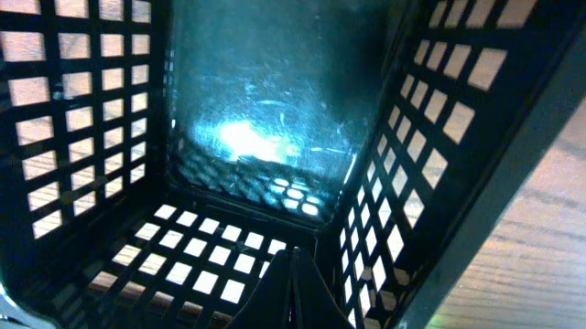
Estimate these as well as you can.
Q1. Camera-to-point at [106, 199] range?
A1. approx. 129 millimetres

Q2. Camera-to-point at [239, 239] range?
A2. approx. 148 millimetres

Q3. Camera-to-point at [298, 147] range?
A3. approx. 148 millimetres

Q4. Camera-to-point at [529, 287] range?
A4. approx. 160 millimetres

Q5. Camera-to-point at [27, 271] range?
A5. approx. 101 millimetres

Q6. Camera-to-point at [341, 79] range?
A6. approx. 132 millimetres

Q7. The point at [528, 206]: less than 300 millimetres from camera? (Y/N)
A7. Y

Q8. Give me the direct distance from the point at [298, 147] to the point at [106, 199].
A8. approx. 89 millimetres

